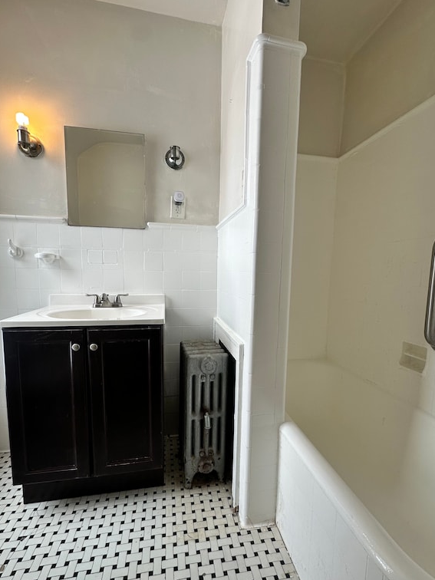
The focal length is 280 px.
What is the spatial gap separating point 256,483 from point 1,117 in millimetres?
2323

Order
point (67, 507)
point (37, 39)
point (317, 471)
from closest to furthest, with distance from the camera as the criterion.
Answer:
point (317, 471)
point (67, 507)
point (37, 39)

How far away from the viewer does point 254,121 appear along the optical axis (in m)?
1.11

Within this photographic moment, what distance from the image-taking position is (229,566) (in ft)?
3.41

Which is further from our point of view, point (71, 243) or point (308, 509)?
point (71, 243)

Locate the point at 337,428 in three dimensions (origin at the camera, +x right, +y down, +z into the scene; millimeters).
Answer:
(729, 843, 1664)

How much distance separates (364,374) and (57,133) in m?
2.31

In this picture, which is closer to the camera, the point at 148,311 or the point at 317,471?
the point at 317,471

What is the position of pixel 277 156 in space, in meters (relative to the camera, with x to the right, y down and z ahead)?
(0.23, -0.52, 1.11)

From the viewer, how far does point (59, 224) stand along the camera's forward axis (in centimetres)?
167

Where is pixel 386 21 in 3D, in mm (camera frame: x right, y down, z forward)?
(938, -1487, 1625)

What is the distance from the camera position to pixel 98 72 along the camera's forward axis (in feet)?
5.51

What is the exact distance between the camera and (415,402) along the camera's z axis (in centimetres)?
134

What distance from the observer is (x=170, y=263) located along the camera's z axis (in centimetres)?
181

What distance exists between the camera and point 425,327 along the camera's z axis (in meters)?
1.20

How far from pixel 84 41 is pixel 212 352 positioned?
1.92 m

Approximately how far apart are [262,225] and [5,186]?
152 centimetres

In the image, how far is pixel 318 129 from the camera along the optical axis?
196 centimetres

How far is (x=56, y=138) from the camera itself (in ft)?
5.43

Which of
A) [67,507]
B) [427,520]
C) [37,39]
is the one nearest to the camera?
[427,520]

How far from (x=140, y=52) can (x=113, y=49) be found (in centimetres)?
15

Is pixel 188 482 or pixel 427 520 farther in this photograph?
pixel 188 482

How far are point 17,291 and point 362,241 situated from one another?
2110 millimetres
